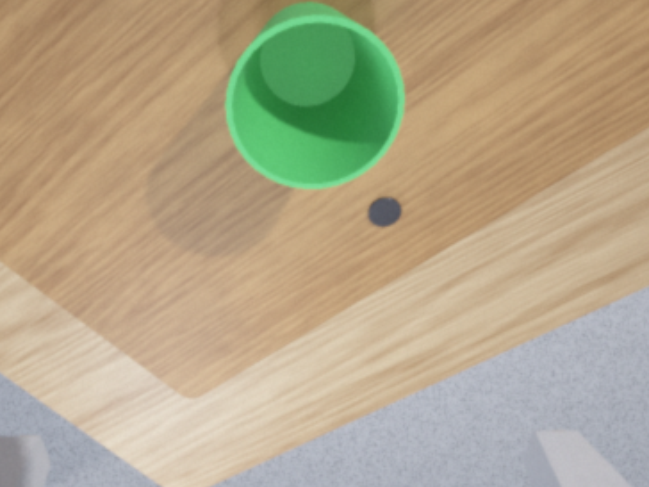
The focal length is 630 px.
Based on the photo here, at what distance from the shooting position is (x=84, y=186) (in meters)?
0.403

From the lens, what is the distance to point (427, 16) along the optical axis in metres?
0.364

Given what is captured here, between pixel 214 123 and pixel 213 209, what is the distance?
2.38 inches

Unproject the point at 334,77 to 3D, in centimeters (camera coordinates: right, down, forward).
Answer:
(0.5, -9.5, 37.4)

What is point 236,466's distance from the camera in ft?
1.893

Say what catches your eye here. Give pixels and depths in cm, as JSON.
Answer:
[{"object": "coin", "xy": [384, 211], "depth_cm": 42.9}, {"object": "cup", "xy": [314, 99], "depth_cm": 38.0}]

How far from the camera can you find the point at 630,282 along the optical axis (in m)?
0.484

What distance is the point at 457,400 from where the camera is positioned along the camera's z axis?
188.1 centimetres

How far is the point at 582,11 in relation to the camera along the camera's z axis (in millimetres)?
370

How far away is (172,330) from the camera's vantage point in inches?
18.78

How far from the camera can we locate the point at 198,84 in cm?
37.4

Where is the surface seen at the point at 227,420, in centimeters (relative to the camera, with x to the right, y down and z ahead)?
(-8.6, 15.6, 53.9)
